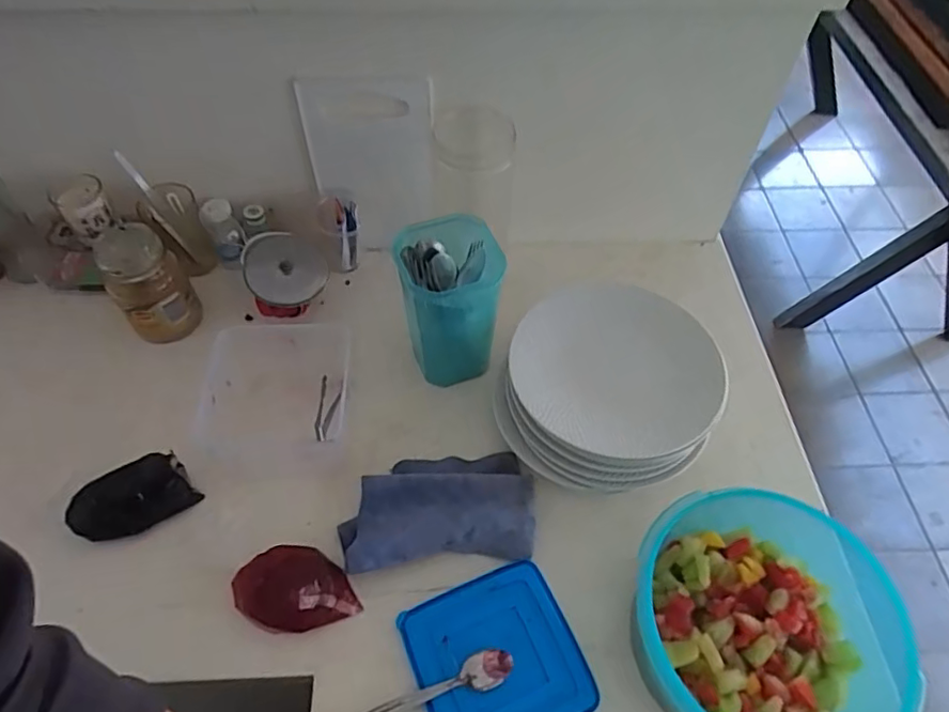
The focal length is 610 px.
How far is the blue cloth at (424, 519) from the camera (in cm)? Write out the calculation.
Endpoints: (336, 528), (534, 511)
Real size ≈ 19.6 cm
Apparent size = √((534 − 336)² + (528 − 511)²) = 199 px
Distance from the camera = focal length × real size ÷ apparent size = 610 × 19.6 ÷ 199 = 60.1 cm
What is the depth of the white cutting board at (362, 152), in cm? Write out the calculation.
Endpoints: (363, 77), (363, 248)
Real size ≈ 20.5 cm
Apparent size = 248 − 77 = 171 px
Distance from the camera = focal length × real size ÷ apparent size = 610 × 20.5 ÷ 171 = 73.1 cm
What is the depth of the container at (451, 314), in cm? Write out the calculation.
Endpoints: (439, 217), (474, 378)
Real size ≈ 17.9 cm
Apparent size = √((474 − 439)² + (378 − 217)²) = 165 px
Distance from the camera = focal length × real size ÷ apparent size = 610 × 17.9 ÷ 165 = 66.2 cm
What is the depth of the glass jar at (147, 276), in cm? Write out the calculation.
Endpoints: (109, 229), (184, 337)
Real size ≈ 15.0 cm
Apparent size = √((184 − 109)² + (337 − 229)²) = 131 px
Distance from the camera = focal length × real size ÷ apparent size = 610 × 15.0 ÷ 131 = 69.8 cm
